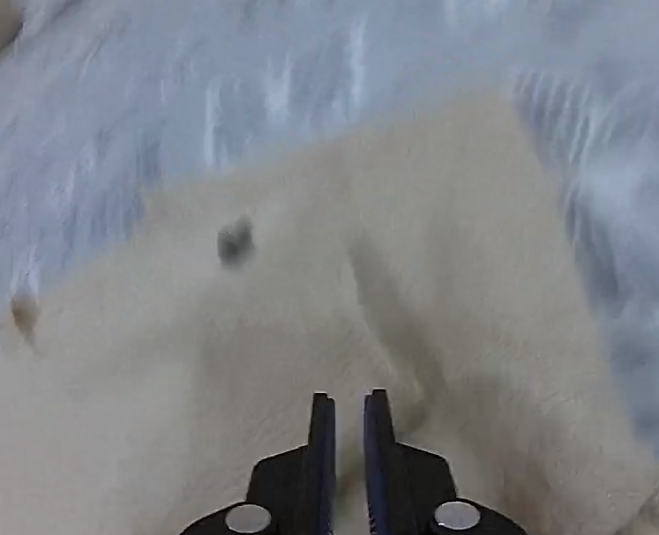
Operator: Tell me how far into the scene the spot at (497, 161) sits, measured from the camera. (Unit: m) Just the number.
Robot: 0.220
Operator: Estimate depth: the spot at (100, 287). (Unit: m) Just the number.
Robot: 0.327
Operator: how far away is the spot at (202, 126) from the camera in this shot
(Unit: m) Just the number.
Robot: 0.388
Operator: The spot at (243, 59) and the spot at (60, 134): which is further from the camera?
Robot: spot at (60, 134)
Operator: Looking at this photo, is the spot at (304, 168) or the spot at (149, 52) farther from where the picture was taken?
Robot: spot at (149, 52)
